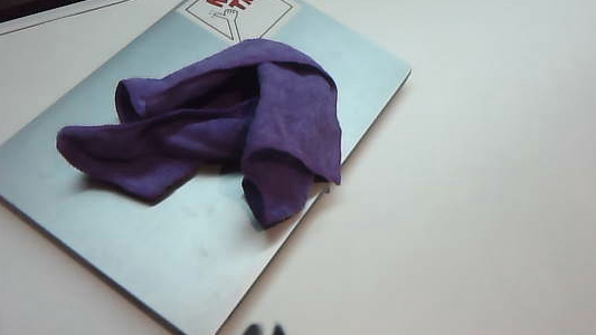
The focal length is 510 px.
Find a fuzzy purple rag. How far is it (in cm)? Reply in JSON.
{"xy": [280, 93], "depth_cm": 38.1}
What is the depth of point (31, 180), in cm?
39.0
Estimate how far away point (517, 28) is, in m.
0.59
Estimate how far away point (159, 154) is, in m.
0.40
